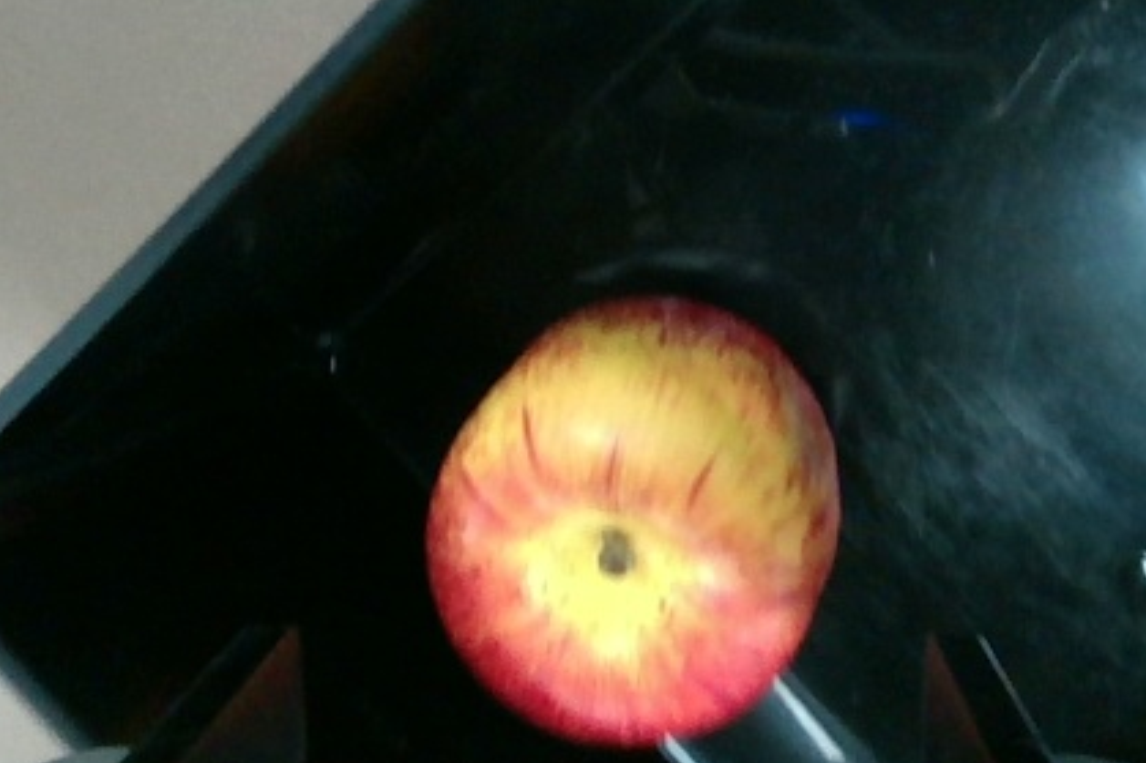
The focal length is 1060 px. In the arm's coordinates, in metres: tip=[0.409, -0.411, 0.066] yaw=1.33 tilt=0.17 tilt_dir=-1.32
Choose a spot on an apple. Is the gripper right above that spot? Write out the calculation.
Apple: at (635, 496)
Where the gripper would land: (612, 691)
Offset right in the image ~ 0.004 m
Offset up in the image ~ 0.032 m
Image right, in the arm's axes = (cos(yaw), sin(yaw)) = (cos(1.33), sin(1.33)) = (0.238, 0.971)
Image up, in the arm's axes = (-sin(yaw), cos(yaw)) = (-0.971, 0.238)
Move = offset right * image right + offset up * image up = 0.004 * (0.238, 0.971) + 0.032 * (-0.971, 0.238) = (-0.030, 0.011) m
Goal = tip + move = (0.409, -0.411) + (-0.030, 0.011) = (0.379, -0.400) m
Distance to move = sqrt((-0.030)**2 + 0.011**2) = 0.032 m
Lined up (within 0.02 m)? 0.032 >= 0.02, so no
